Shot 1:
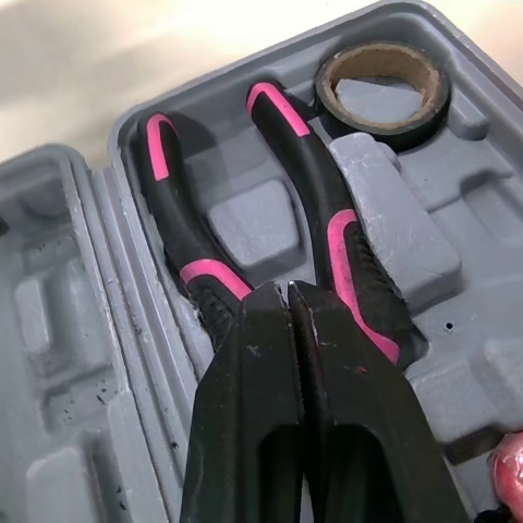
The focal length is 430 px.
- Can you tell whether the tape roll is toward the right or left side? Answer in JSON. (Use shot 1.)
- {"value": "right"}
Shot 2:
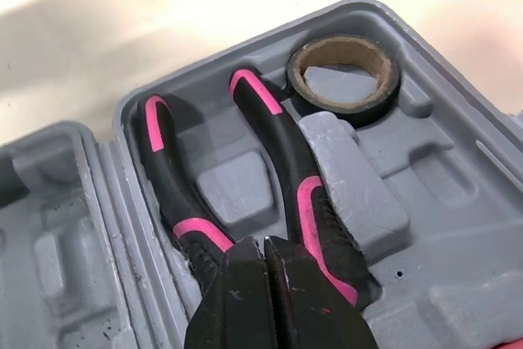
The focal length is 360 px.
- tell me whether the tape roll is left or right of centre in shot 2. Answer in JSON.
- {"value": "right"}
